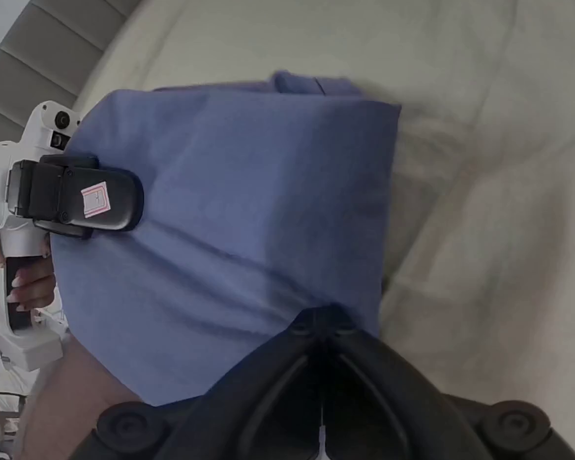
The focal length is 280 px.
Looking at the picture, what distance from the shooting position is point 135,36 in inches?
18.03

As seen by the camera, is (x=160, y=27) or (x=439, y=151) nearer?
(x=439, y=151)

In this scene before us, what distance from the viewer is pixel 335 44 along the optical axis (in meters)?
0.149

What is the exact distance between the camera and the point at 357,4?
0.483 feet

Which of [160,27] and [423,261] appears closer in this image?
[423,261]

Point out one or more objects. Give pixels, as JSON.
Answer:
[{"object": "grey padded headboard", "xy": [61, 11]}]

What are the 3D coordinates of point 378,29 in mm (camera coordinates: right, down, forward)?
(54, -122, 134)

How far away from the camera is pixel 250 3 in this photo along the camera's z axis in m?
0.219

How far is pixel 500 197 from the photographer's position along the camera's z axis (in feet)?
0.300

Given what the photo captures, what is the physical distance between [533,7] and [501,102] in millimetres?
84

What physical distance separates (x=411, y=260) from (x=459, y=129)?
0.207ft

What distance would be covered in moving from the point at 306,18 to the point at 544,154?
0.185 m

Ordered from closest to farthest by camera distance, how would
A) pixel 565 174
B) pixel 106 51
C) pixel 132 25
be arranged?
pixel 565 174 → pixel 132 25 → pixel 106 51

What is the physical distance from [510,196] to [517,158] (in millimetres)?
18

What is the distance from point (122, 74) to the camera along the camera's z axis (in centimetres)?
39.4

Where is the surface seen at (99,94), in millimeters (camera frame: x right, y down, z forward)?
(-410, -267, 462)

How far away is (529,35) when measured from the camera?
0.276 feet

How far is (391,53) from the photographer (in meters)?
0.127
